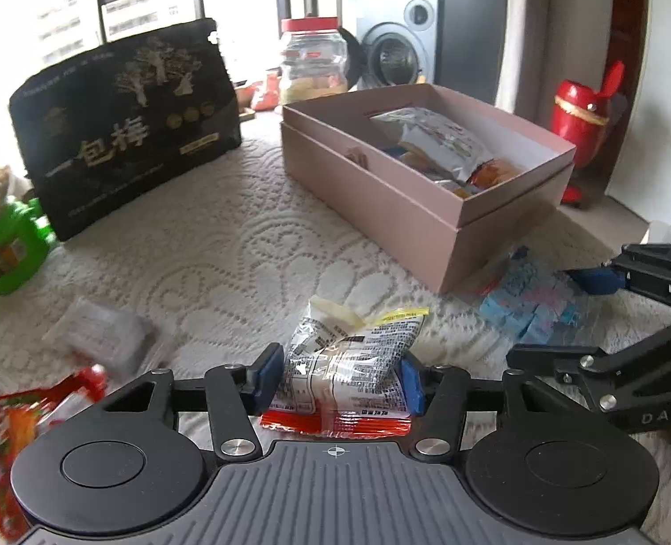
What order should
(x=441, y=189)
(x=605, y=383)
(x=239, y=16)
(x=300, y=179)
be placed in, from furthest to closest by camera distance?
(x=239, y=16) → (x=300, y=179) → (x=441, y=189) → (x=605, y=383)

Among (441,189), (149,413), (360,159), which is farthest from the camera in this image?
(360,159)

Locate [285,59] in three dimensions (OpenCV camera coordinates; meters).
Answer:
(-0.056, -0.240, 0.316)

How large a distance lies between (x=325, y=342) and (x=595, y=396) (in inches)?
4.82

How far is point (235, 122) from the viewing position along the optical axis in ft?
1.108

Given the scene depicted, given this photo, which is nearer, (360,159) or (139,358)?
(139,358)

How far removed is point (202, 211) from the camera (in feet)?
0.879

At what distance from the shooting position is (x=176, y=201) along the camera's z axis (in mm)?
281

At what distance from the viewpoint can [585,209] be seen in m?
1.215

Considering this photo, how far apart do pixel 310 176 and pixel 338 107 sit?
0.275ft

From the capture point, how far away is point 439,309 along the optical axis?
0.629ft

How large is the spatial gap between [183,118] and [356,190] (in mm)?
210

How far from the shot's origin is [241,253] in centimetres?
23.1

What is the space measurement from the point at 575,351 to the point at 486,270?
99 millimetres

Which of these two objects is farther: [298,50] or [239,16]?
[239,16]

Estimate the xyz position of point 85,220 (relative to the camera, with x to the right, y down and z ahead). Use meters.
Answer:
(-0.244, -0.051, 0.254)

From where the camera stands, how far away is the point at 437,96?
0.340 metres

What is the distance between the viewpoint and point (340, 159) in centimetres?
22.3

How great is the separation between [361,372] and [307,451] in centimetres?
6.5

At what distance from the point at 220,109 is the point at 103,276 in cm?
21.5

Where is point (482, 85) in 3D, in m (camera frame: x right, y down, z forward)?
(0.674, -0.855, 1.234)

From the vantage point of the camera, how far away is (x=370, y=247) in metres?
0.232
